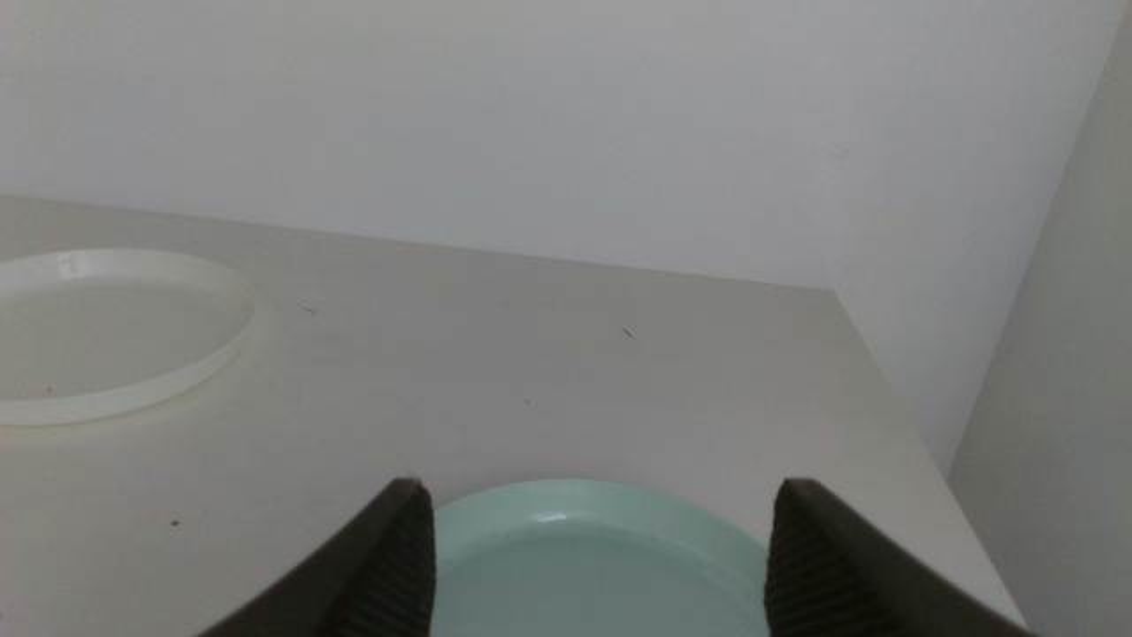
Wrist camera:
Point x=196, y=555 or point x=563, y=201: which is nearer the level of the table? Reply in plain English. It's point x=196, y=555.
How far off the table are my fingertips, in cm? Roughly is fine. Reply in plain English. The drop is 17 cm.
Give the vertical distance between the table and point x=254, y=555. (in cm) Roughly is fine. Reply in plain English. Its height is 0 cm.
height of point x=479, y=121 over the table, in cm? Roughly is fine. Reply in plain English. Its height is 10 cm.
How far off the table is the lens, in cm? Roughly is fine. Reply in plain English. The camera is at 25 cm.
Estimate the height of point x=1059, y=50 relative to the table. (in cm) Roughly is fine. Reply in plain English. It's 20 cm up.
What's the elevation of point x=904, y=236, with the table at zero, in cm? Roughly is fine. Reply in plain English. Its height is 5 cm.
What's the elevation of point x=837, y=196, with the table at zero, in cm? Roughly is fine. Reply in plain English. Its height is 8 cm.
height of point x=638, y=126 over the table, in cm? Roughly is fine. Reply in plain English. It's 11 cm up.
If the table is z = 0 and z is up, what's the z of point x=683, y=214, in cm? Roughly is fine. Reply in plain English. Its height is 5 cm.
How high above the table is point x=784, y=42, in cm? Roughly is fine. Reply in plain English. Its height is 19 cm.
